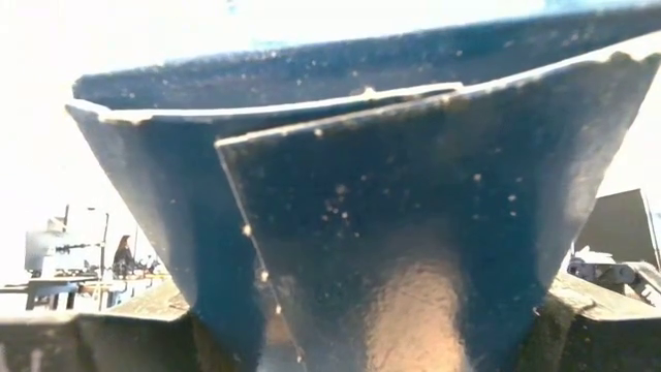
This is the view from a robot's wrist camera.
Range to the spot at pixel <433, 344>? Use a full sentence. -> In this image, the depth of the spot at pixel <433, 344> is roughly 6.0 cm.
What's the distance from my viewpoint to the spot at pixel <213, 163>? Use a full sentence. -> The camera sees the spot at pixel <213, 163> at a depth of 4.3 cm.
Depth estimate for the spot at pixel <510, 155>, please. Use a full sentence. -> The z-distance from the camera to the spot at pixel <510, 155> is 4.3 cm.
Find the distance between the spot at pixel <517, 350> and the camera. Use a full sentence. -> In camera coordinates, the spot at pixel <517, 350> has a depth of 7.0 cm.
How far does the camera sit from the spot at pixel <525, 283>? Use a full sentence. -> Relative to the camera, the spot at pixel <525, 283> sits at a depth of 5.5 cm.
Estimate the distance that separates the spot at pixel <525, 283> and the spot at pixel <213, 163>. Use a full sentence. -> A straight line from the spot at pixel <525, 283> to the spot at pixel <213, 163> would be 5.3 cm long.
